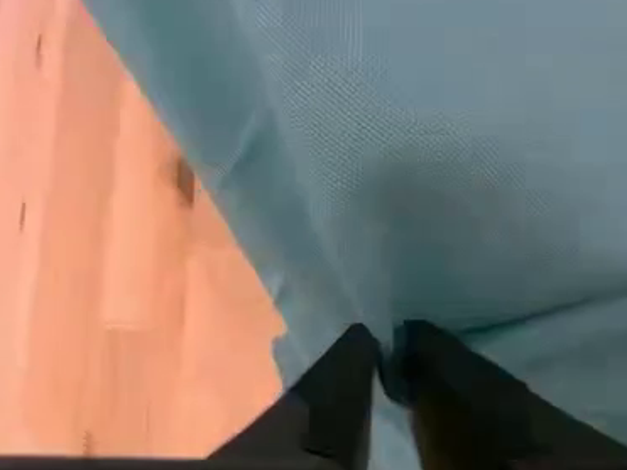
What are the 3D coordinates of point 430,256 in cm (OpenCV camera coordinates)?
(2.7, 0.5, 12.6)

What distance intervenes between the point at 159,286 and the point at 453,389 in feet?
0.631

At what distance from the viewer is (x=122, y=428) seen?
24.0cm

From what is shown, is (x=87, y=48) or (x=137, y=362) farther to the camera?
(x=87, y=48)

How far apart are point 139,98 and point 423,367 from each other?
22.4cm

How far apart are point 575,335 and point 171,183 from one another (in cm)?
18.3

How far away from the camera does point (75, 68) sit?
0.287m

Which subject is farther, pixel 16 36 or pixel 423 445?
pixel 16 36

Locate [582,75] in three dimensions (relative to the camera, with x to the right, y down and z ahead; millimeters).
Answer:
(69, -41, 138)

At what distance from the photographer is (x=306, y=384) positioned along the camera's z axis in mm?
76

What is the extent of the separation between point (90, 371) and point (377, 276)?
179mm

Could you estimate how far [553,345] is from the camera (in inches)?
5.33

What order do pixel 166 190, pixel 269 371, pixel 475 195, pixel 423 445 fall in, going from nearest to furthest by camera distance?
pixel 423 445, pixel 475 195, pixel 269 371, pixel 166 190

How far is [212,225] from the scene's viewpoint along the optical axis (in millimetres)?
241

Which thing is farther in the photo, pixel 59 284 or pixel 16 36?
pixel 16 36

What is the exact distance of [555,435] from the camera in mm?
60

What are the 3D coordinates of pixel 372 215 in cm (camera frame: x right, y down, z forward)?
(1.4, -0.4, 12.6)

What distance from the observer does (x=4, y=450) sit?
0.261 meters

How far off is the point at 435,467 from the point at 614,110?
4.04 inches

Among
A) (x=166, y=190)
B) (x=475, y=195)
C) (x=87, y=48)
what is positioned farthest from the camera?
(x=87, y=48)

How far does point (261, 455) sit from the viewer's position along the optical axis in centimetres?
5.6

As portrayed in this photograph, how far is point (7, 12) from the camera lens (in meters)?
0.312

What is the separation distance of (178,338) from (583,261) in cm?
17.0
